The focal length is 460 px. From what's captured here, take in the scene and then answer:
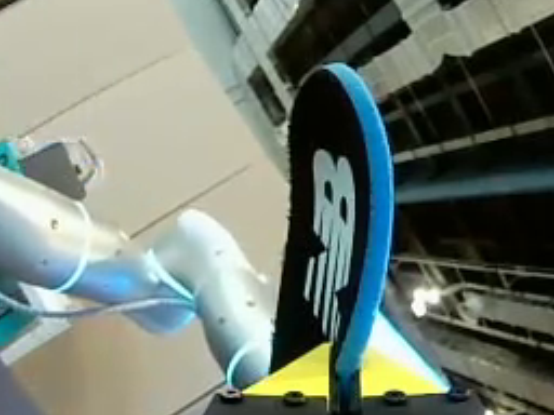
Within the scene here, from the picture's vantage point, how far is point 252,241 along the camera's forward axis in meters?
2.183

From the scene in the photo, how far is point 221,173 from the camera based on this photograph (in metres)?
2.223

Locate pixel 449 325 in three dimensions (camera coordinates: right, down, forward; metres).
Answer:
(3.249, 2.340, 8.211)

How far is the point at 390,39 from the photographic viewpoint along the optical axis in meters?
6.173

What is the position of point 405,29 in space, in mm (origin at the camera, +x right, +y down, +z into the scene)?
(1751, -2490, 5850)

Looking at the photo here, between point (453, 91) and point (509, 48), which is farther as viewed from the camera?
point (453, 91)

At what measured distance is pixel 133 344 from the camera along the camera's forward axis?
1996 millimetres

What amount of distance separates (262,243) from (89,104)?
3.694 feet

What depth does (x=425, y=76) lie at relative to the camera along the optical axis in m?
6.116

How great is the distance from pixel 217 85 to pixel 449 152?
5.154m

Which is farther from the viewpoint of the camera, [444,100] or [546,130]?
[444,100]

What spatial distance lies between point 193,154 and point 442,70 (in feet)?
15.799

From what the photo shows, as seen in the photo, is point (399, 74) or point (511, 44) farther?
point (399, 74)

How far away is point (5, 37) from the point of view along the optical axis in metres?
2.124

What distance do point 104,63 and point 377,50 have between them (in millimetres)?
5187

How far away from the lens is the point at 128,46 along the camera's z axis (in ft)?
7.402

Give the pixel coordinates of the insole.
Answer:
(327,225)

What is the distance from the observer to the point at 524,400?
7085 millimetres
